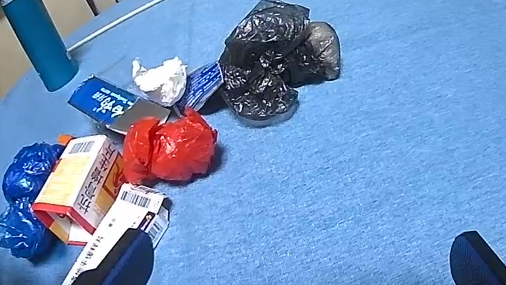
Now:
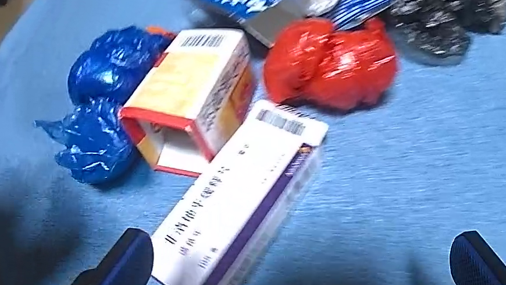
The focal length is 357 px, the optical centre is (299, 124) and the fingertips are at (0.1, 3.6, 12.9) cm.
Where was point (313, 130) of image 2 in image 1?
[155, 202]
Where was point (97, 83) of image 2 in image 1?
[18, 188]
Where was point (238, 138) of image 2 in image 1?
[109, 214]
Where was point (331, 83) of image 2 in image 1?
[163, 164]
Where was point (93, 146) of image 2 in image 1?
[16, 232]
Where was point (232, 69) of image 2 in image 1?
[101, 165]
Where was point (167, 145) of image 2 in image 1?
[71, 225]
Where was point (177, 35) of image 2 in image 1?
[69, 143]
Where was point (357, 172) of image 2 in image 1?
[191, 228]
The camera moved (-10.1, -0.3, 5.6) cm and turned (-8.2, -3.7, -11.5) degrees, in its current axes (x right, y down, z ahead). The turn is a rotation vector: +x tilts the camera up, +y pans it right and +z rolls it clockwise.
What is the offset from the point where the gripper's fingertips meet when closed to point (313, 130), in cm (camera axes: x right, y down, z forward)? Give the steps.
In image 1: (155, 202)
Lens distortion: too large to triangulate
Depth by eye ≈ 19.0 cm
Right of the camera = (x - centre x) × depth / focal length = (313 - 299) × 19.0 / 357 = 0.7 cm
Down from the camera = (y - centre y) × depth / focal length = (130 - 124) × 19.0 / 357 = 0.3 cm
From the fingertips = (right, down, depth) - fingertips = (0.7, 0.3, 19.0) - (0.1, 3.6, 12.9) = (0.6, -3.3, 6.1) cm
Between the fingers? no
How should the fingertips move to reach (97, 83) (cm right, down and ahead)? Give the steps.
In image 1: (18, 188)
Lens distortion: too large to triangulate
Depth by eye ≈ 18.1 cm
Right of the camera ≈ -11.6 cm
Down from the camera ≈ -2.4 cm
From the fingertips = (right, down, depth) - fingertips = (-11.6, -2.4, 18.1) - (0.1, 3.6, 12.9) = (-11.7, -6.0, 5.2) cm
Between the fingers? no
